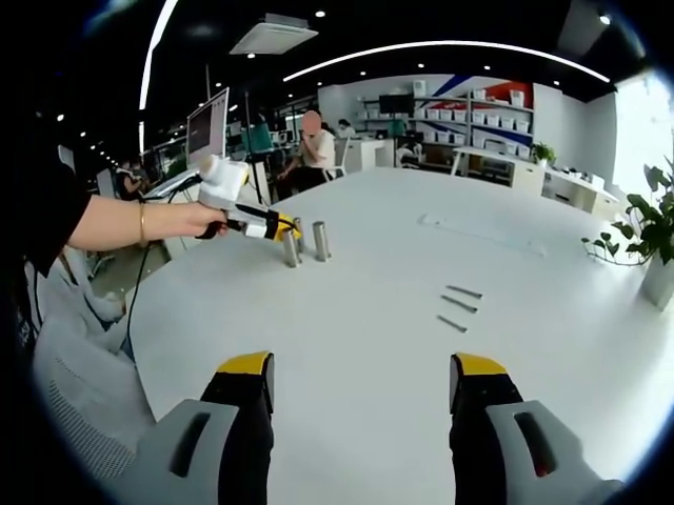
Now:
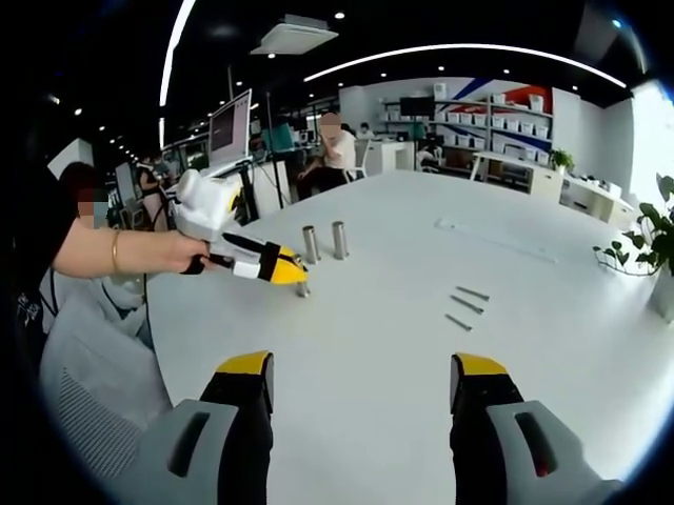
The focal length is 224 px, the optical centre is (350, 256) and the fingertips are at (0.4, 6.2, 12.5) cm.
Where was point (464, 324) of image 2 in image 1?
[458, 325]
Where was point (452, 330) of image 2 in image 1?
[445, 331]
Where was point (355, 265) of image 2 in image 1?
[340, 265]
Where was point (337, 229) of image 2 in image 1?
[318, 230]
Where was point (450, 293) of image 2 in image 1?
[440, 292]
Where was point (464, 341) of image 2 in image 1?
[458, 341]
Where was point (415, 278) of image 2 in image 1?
[403, 277]
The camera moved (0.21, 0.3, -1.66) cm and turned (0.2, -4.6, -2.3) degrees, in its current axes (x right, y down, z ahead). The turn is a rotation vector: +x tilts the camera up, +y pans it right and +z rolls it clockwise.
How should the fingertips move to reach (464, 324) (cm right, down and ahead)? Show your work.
In image 1: (458, 325)
Lens distortion: too large to triangulate
Depth by eye ≈ 24.0 cm
Right of the camera ≈ 14.0 cm
Down from the camera ≈ 8.3 cm
Offset = (right, down, depth) - fingertips = (14.0, 8.3, 24.0) - (0.4, 6.2, 12.5) = (13.6, 2.1, 11.5) cm
Is that point where the fingertips would close? no
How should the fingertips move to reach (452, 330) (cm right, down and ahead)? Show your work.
In image 1: (445, 331)
Lens distortion: too large to triangulate
Depth by eye ≈ 23.7 cm
Right of the camera ≈ 12.0 cm
Down from the camera ≈ 8.7 cm
Offset = (right, down, depth) - fingertips = (12.0, 8.7, 23.7) - (0.4, 6.2, 12.5) = (11.6, 2.5, 11.2) cm
Is that point where the fingertips would close? no
